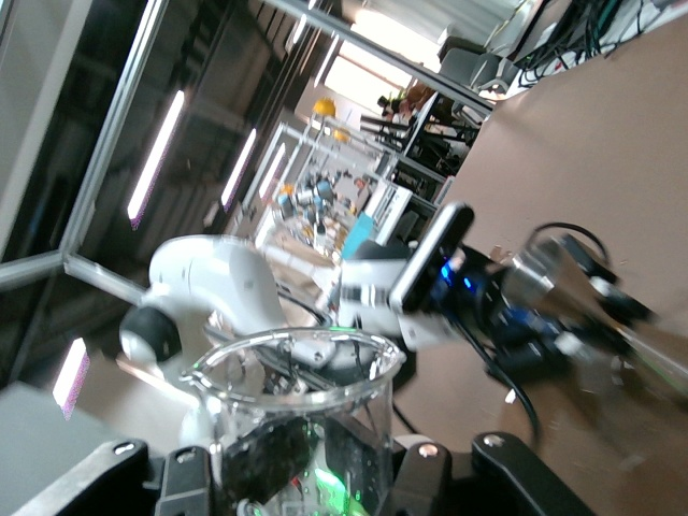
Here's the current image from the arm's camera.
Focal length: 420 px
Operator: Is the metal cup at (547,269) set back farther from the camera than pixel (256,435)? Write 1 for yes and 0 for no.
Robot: 1
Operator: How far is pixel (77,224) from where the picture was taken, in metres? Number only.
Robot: 1.48
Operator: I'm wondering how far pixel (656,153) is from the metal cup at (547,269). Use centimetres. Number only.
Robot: 38
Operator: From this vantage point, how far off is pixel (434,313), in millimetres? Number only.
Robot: 324
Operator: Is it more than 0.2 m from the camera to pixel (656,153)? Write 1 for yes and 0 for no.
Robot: 1
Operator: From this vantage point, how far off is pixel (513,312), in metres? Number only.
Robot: 0.27
